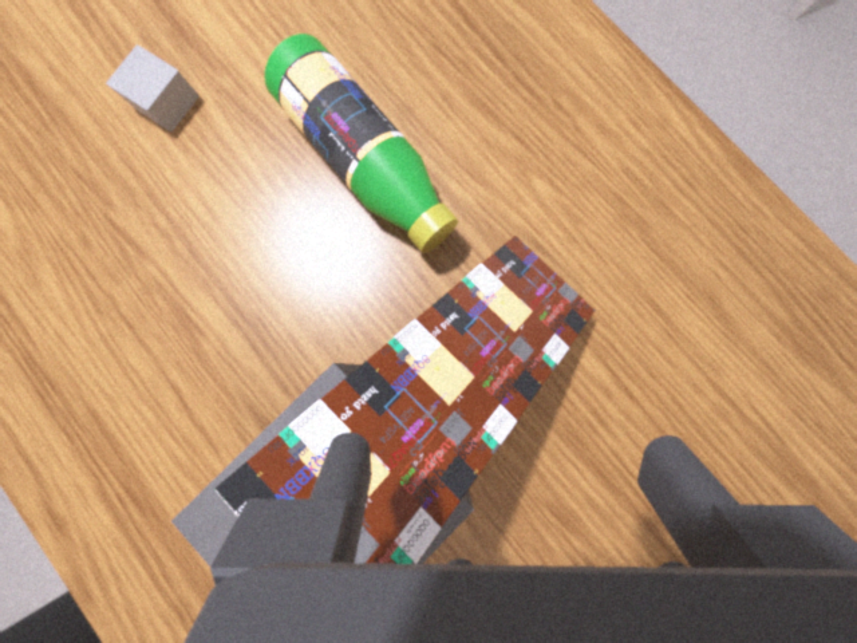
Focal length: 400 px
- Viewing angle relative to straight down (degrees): 7
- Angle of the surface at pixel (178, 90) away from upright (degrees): 0
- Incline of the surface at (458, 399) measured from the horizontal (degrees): 31
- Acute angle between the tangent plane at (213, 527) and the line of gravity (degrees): 90
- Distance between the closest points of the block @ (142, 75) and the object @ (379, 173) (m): 0.06
